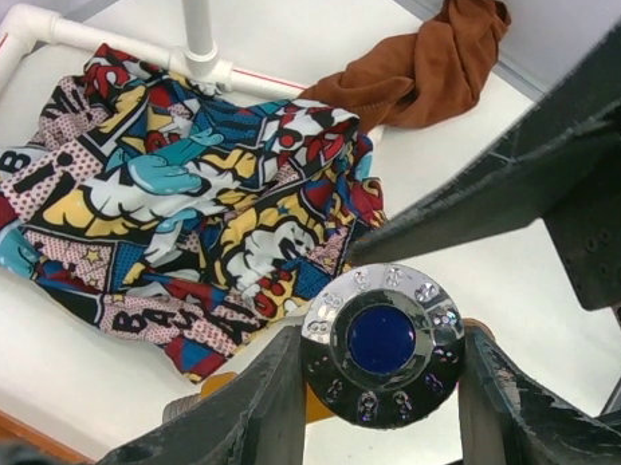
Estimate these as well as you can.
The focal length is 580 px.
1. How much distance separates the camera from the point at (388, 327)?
5.0 in
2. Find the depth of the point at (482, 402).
3.8 in
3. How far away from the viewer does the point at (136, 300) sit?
20.5 in
